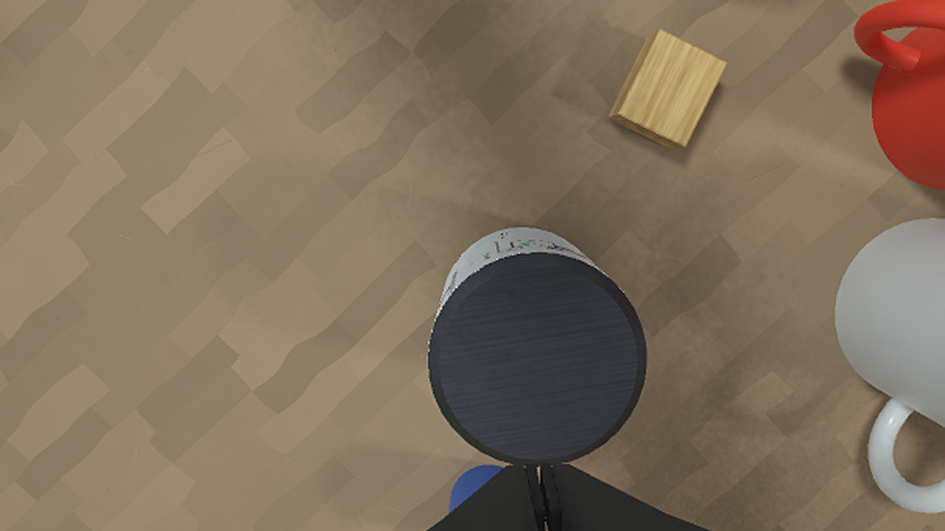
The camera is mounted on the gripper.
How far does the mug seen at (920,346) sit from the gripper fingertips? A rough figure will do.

22 cm, roughly.

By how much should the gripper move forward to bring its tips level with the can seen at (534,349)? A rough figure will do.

12 cm from the fingertips.

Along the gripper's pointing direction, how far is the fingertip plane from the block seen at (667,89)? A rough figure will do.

Looks like 20 cm.

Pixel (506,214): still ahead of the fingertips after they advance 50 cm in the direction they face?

nope

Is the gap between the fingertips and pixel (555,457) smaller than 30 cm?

yep

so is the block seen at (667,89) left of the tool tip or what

nope

